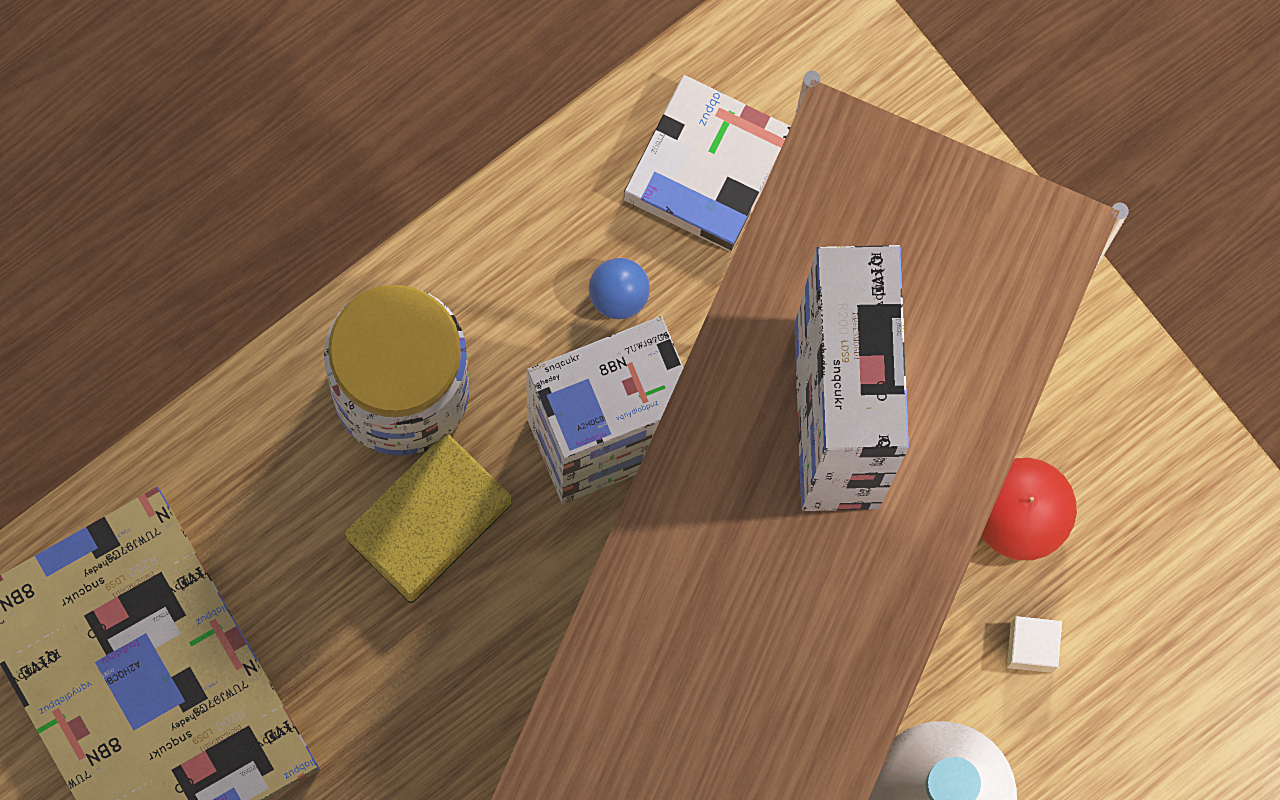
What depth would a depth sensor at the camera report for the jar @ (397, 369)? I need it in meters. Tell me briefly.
Depth: 2.62 m.
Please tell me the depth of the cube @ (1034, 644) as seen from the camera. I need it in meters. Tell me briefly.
I'd estimate 2.70 m.
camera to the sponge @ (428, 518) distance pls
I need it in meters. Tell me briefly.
Maybe 2.71 m.
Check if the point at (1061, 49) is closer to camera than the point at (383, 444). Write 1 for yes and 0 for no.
0
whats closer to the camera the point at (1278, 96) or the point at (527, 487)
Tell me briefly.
The point at (527, 487) is closest.
